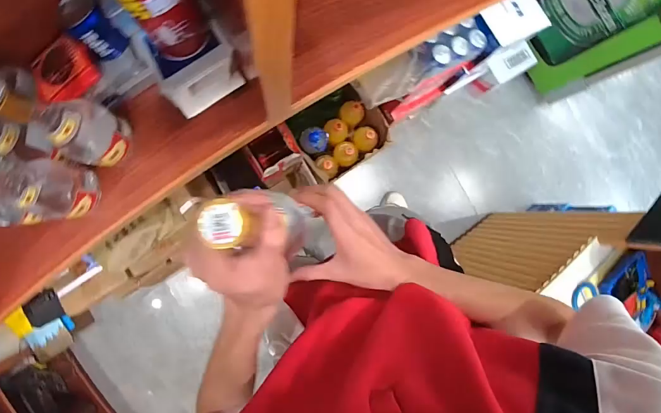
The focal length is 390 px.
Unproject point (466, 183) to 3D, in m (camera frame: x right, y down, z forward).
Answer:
(0.600, -0.097, 1.644)

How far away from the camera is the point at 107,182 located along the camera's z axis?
0.489 meters

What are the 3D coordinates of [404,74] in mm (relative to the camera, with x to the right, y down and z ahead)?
(193, -346, 967)

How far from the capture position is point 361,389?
0.299 m

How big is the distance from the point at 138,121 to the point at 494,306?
21.02 inches

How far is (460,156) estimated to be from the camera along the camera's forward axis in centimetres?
168.2

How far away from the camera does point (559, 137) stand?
1.680m

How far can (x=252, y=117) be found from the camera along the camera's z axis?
1.639 ft

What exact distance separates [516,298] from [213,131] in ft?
1.460

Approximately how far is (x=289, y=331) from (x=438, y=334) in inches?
11.26

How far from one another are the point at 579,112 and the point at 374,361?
1.982m

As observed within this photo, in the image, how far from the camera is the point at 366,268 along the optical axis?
436 mm

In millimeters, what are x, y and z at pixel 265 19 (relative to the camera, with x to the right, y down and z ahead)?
(-44, -123, 235)

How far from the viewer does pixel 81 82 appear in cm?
42.6

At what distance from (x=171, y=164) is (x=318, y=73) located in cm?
24.6

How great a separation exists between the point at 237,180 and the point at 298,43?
77.8 cm

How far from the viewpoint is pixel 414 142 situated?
1681 mm

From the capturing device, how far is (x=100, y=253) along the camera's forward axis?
2.425ft
